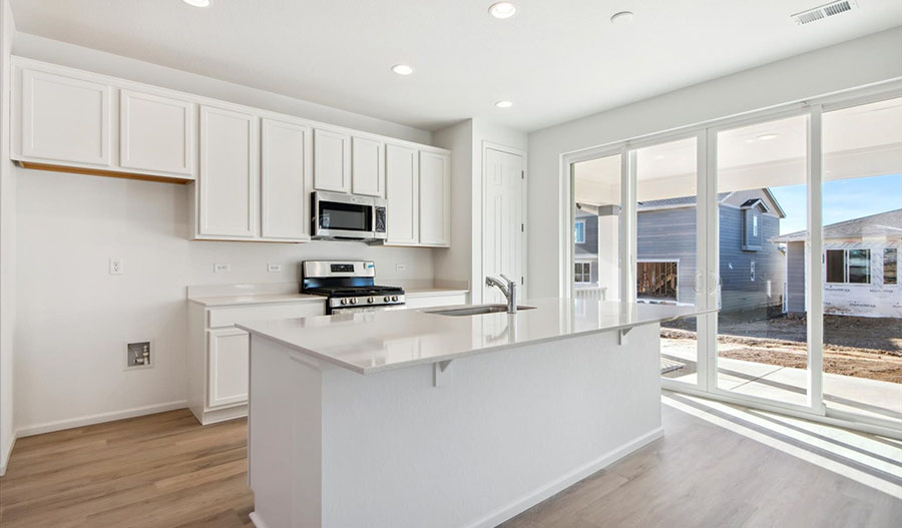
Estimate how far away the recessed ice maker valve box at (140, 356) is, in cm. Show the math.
Edges: (138, 341), (138, 368)
Physical size ~ 19.6 cm
Size in the image = 368 - 341 = 27 px
Focal length ~ 460 px
Distance = focal length * physical size / size in the image = 460 * 19.6 / 27 = 333.9 cm
